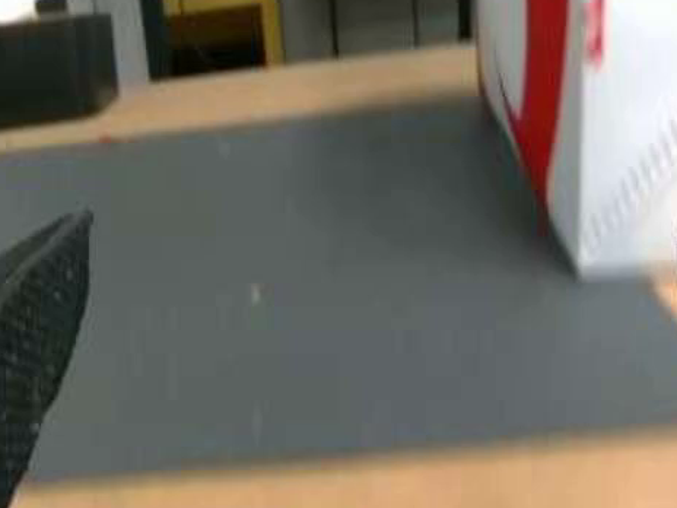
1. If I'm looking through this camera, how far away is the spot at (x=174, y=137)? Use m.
0.577 metres
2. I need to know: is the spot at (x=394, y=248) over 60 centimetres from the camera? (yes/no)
No
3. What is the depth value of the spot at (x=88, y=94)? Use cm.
69.2 centimetres
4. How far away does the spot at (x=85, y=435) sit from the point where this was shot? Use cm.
23.8 centimetres
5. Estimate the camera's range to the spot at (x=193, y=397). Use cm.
25.2 centimetres
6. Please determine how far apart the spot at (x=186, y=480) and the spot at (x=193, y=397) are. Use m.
0.039 metres
